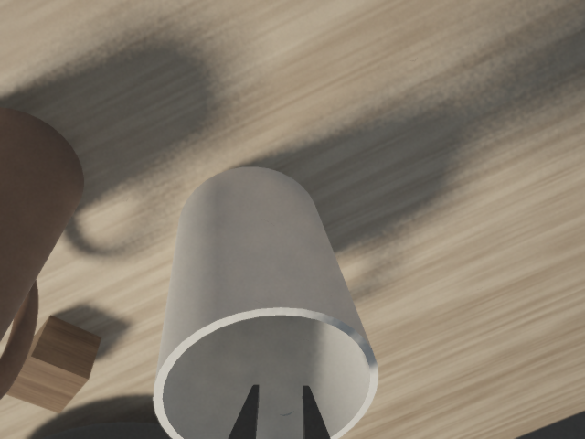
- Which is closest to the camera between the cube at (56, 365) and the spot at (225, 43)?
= spot at (225, 43)
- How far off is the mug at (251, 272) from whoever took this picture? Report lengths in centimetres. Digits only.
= 15.7
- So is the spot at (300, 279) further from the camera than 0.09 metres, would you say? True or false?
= true
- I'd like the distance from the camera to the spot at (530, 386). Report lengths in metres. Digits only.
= 0.362
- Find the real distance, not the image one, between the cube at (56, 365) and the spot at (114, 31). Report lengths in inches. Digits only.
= 6.8
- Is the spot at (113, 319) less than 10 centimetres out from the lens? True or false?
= false
